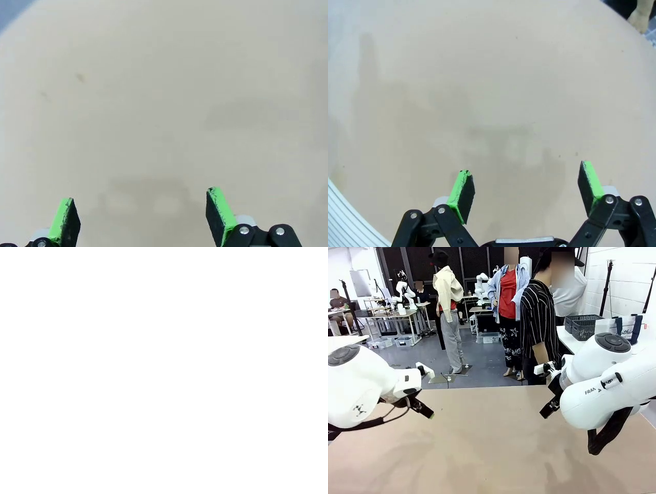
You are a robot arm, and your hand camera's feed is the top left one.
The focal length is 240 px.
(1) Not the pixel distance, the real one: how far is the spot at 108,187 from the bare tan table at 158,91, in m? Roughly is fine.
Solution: The actual distance between the spot at 108,187 and the bare tan table at 158,91 is close to 0.13 metres.
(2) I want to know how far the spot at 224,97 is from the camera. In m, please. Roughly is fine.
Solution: The spot at 224,97 is at a depth of 0.28 metres.
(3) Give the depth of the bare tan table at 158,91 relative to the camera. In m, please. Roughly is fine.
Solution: The scene depth at the bare tan table at 158,91 is 0.29 metres.
